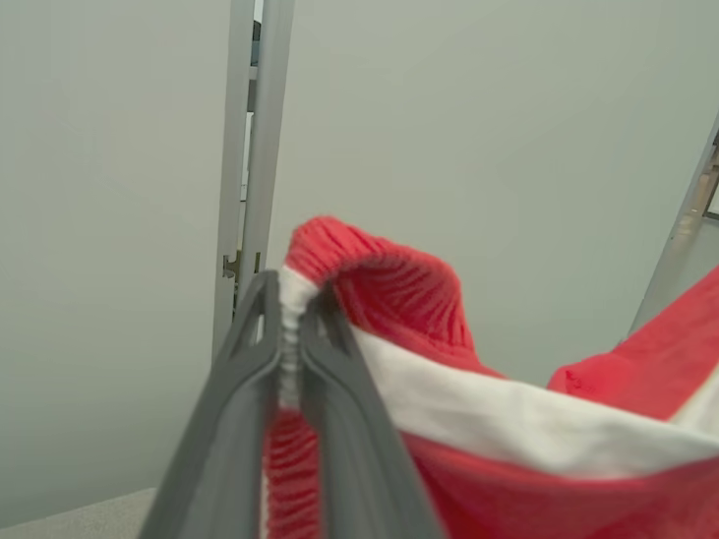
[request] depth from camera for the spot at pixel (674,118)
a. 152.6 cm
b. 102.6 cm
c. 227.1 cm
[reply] b
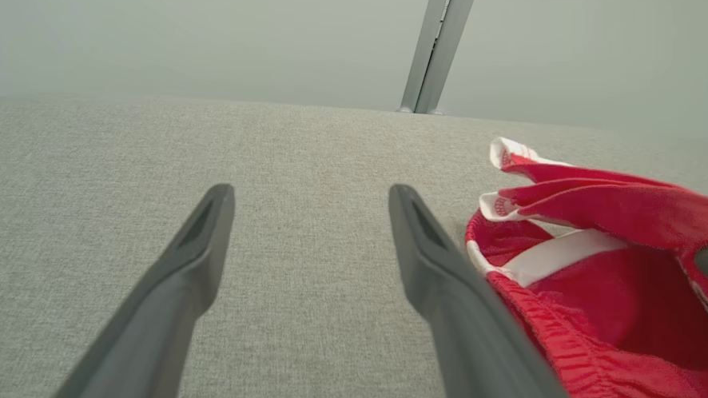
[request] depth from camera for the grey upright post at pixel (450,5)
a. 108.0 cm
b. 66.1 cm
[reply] b
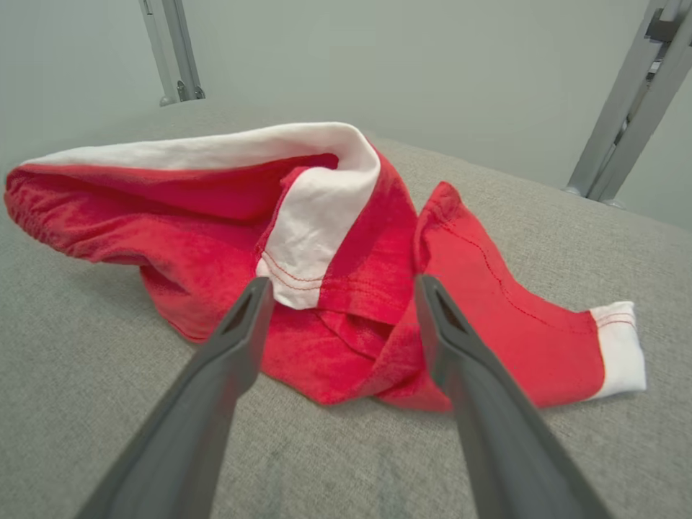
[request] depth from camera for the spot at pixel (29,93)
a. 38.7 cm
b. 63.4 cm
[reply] b
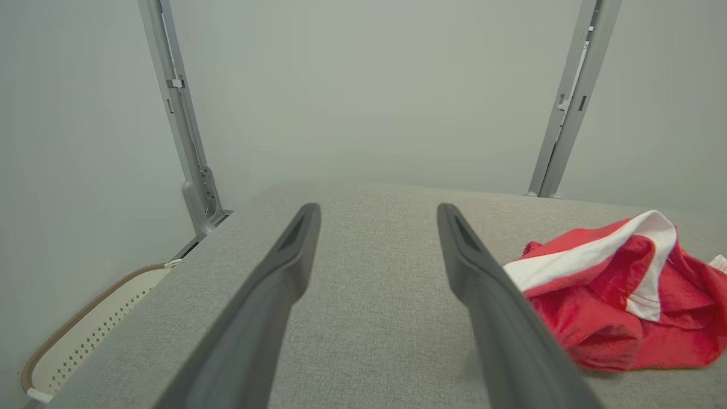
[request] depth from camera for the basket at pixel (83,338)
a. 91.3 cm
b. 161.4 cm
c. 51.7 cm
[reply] c
